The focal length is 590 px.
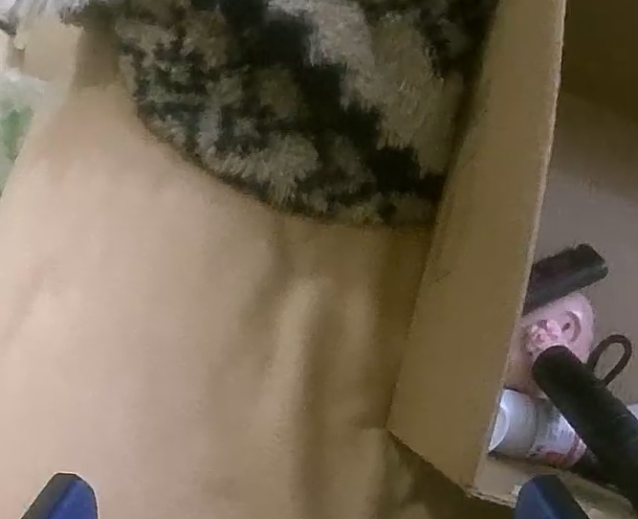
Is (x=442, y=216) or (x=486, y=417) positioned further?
(x=442, y=216)

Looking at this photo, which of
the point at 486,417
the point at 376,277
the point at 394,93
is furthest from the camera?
the point at 376,277

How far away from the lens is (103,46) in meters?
0.299

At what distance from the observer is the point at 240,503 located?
0.663ft

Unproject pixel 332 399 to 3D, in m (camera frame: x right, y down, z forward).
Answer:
(0.005, 0.055, 0.226)

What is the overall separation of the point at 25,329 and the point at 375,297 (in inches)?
5.85

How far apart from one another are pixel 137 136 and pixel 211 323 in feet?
0.340

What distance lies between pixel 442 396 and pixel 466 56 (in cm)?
14.1

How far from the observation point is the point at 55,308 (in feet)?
0.748

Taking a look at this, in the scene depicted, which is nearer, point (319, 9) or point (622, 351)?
point (319, 9)

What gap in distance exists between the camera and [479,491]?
135 millimetres

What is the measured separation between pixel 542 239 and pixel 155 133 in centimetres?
18.6

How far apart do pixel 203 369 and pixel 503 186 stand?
0.131m

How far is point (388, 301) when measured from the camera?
9.81 inches

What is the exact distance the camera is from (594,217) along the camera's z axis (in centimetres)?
25.6

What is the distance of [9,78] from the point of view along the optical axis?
61.8cm

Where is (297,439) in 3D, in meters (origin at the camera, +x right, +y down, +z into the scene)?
(-0.008, 0.068, 0.216)

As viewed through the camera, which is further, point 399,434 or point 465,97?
point 465,97

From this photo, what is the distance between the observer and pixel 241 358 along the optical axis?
228mm

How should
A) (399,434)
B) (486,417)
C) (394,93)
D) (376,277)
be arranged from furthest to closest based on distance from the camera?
(376,277)
(394,93)
(399,434)
(486,417)

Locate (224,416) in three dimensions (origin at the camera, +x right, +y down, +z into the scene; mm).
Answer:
(-36, 59, 217)

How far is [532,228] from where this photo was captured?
0.143 meters

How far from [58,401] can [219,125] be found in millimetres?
135
